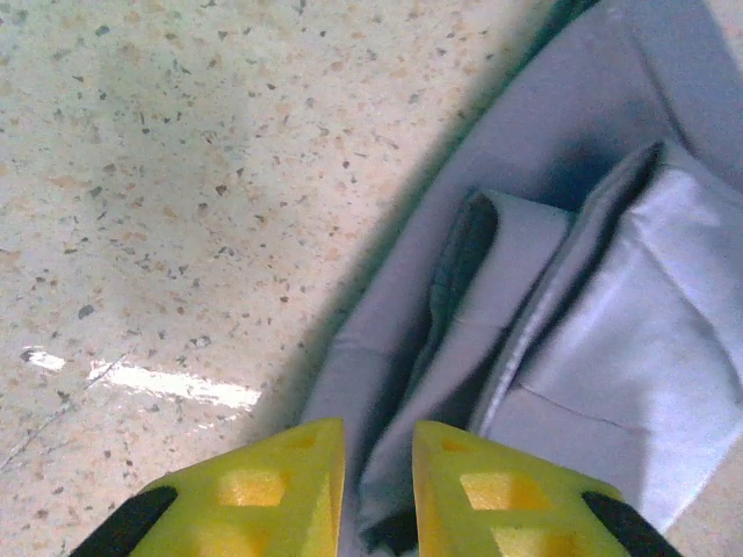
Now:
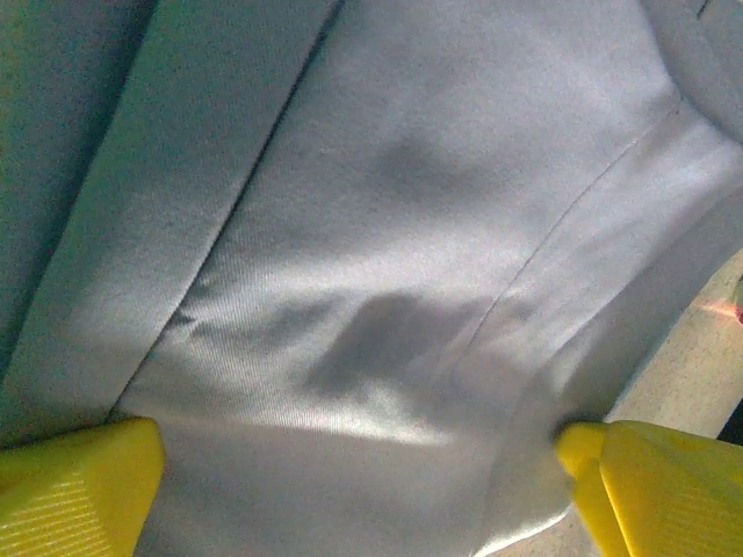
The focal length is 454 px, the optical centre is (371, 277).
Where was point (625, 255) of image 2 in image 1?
out of view
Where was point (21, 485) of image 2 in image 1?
on the gripper
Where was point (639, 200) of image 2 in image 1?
out of view
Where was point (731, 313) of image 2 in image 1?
out of view
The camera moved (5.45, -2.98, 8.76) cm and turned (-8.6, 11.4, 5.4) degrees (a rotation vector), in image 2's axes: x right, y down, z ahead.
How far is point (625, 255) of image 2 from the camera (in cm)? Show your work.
Match in image 1: out of view, so can't triangulate
Estimated depth ≈ 15.1 cm
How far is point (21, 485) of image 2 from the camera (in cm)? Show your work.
Match in image 1: it moves with the camera, so can't triangulate
Estimated depth ≈ 6.4 cm
